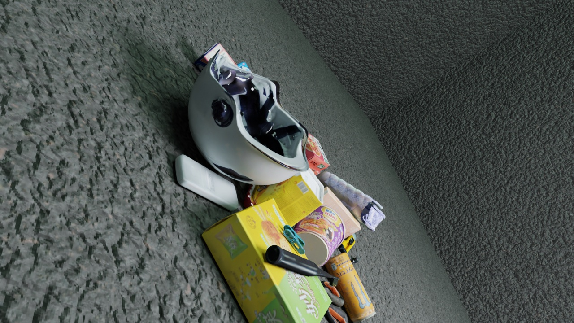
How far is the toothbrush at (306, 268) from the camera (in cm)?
64.6
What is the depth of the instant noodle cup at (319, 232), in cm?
83.7
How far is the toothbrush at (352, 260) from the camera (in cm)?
106.9
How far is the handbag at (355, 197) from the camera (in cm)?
113.5
